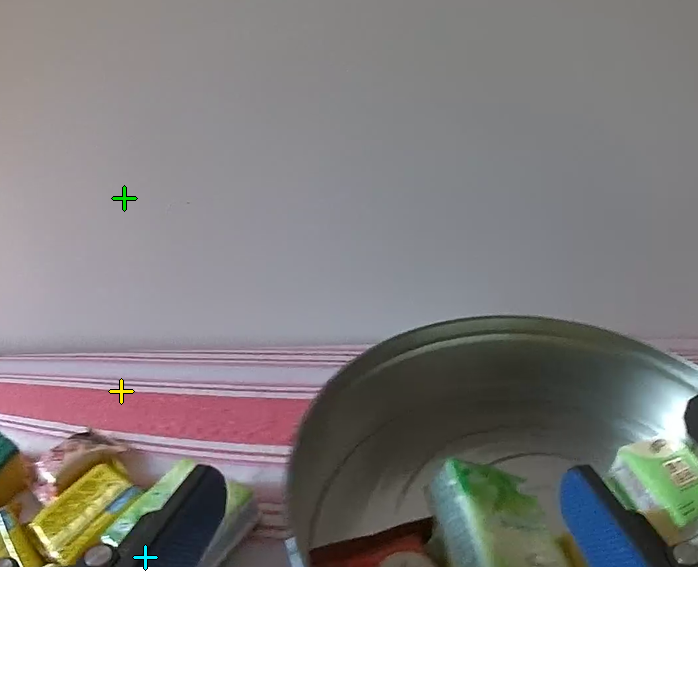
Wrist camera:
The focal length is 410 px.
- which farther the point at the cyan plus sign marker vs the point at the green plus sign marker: the point at the green plus sign marker
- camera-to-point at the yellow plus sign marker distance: 298 millimetres
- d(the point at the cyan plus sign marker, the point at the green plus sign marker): 354 millimetres
